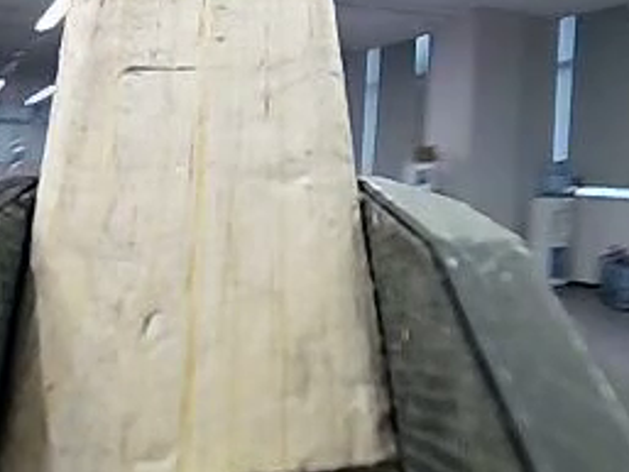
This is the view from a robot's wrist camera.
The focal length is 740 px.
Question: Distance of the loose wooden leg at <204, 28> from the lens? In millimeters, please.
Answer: That's 100mm.

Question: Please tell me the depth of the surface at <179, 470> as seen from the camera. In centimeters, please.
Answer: Around 7.5cm.

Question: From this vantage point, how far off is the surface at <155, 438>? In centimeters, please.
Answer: I'd say 7.5cm.

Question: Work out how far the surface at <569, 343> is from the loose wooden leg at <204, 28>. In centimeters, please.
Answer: 6.2cm or so.

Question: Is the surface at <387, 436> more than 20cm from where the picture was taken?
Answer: no

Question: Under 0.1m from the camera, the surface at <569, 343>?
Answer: yes

